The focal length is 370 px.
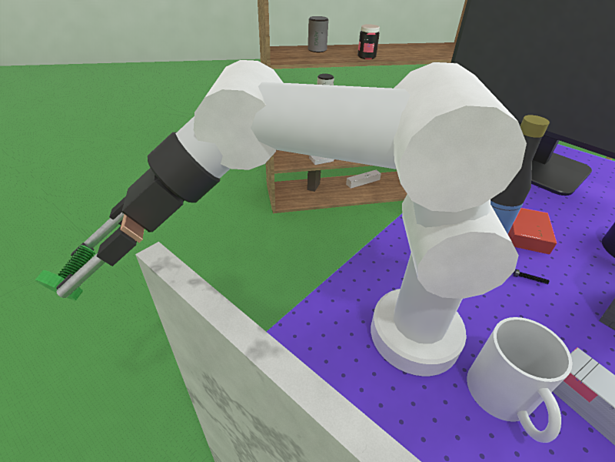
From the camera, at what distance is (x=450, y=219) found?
31.7cm

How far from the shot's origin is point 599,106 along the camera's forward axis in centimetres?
70.7

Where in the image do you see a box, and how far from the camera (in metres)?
(533, 232), 0.619 metres

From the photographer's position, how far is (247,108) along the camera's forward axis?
0.35m

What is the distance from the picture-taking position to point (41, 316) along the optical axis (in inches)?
47.78

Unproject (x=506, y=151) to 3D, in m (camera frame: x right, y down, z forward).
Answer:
(0.141, -0.056, 0.258)

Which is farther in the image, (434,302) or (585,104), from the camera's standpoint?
(585,104)

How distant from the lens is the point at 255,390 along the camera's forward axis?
0.790 feet

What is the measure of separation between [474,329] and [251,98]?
0.41 m

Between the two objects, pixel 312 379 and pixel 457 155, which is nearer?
pixel 312 379

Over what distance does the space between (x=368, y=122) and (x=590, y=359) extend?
1.245ft

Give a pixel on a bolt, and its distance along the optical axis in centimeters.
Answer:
(70, 268), 43.0 centimeters

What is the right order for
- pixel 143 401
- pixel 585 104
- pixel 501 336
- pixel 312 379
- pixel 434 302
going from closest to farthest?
1. pixel 312 379
2. pixel 434 302
3. pixel 501 336
4. pixel 585 104
5. pixel 143 401

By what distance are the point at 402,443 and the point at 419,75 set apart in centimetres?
36.2

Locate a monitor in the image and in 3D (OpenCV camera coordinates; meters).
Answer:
[548, 75], at (0.491, -0.317, 0.745)

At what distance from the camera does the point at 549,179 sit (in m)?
0.78

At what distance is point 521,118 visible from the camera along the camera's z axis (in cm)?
81.6

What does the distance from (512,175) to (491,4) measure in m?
0.70

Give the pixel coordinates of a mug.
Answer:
[515,386]

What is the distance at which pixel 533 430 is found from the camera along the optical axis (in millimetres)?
370

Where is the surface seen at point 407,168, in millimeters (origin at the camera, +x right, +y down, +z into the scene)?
(73, -46, 270)
